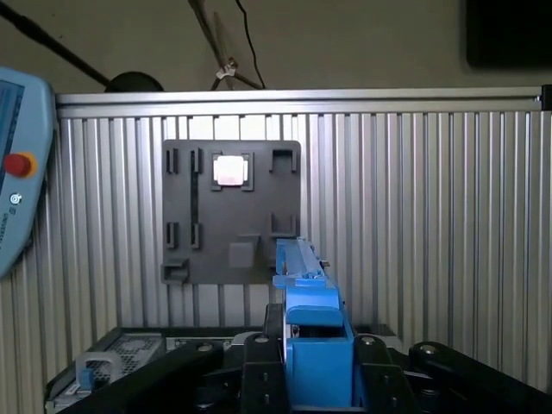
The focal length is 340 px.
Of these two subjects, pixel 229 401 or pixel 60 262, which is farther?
pixel 60 262

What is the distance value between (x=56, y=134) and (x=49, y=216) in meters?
0.125

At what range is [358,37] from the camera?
1.321m

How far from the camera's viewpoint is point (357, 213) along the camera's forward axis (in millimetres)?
519

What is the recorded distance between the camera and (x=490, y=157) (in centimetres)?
52.1

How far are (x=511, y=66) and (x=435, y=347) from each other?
1595 mm

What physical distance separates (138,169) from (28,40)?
3.998 feet

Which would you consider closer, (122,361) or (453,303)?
(122,361)

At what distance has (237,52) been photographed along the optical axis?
4.296 feet

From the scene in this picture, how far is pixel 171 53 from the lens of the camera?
1.301 metres

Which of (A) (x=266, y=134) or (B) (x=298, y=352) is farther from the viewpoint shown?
(A) (x=266, y=134)

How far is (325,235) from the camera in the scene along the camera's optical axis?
51.8cm

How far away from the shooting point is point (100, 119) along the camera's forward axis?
507mm

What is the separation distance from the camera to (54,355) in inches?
20.46

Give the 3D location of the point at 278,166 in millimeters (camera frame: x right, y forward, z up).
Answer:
(4, 504, 66)

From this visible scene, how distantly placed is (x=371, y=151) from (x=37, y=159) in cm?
47.8

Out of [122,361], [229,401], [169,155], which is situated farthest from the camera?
[169,155]

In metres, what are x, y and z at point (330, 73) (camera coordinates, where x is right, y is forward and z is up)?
(0.215, 1.320, 0.536)

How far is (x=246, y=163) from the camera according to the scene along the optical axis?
0.493 m

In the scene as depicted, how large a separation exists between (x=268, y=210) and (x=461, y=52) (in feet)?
4.151

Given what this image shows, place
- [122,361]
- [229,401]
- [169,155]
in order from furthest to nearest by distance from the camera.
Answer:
[169,155], [122,361], [229,401]

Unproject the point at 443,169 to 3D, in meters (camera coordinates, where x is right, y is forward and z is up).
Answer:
(0.257, 0.519, 0.065)

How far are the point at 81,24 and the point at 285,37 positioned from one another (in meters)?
0.783
